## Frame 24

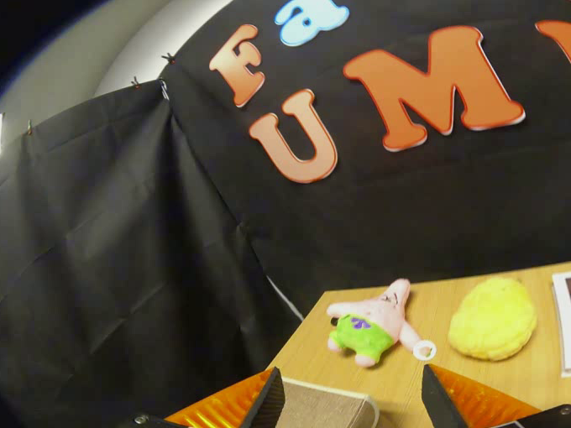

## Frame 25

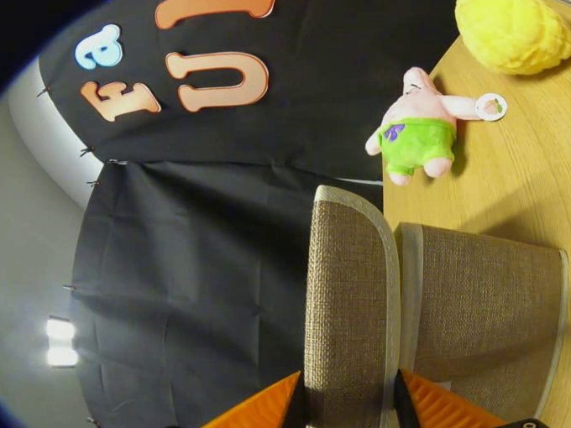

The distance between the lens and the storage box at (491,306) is 4 inches.
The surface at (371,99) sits 28 inches from the camera.
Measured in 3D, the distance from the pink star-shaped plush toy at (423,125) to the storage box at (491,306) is 12 inches.
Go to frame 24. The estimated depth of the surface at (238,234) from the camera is 45 inches.
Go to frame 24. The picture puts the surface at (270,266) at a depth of 46 inches.
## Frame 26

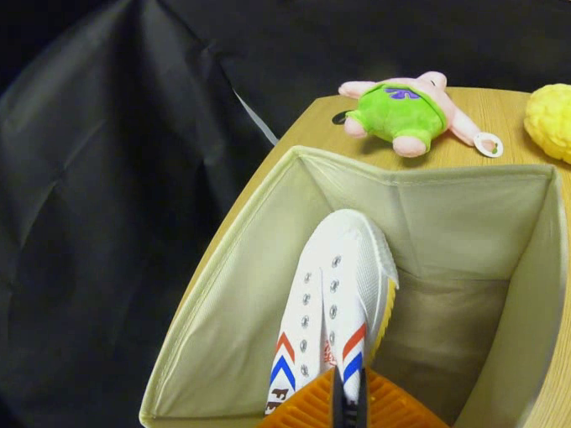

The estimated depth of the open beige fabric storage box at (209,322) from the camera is 6 inches.
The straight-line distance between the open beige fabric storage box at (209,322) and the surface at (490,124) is 19 inches.
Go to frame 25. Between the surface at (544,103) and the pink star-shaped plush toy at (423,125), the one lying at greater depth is the pink star-shaped plush toy at (423,125).
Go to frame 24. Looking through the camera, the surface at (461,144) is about 22 inches away.
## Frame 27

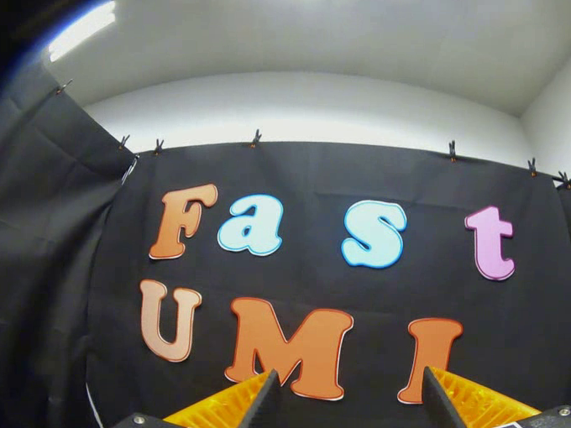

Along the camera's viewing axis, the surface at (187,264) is 37 inches out.
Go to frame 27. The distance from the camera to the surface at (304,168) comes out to 40 inches.
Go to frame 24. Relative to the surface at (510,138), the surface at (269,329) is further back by 23 inches.
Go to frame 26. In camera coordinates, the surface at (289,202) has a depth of 8 inches.
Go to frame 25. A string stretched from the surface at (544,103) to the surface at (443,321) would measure 12 inches.
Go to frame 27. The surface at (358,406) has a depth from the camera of 22 inches.
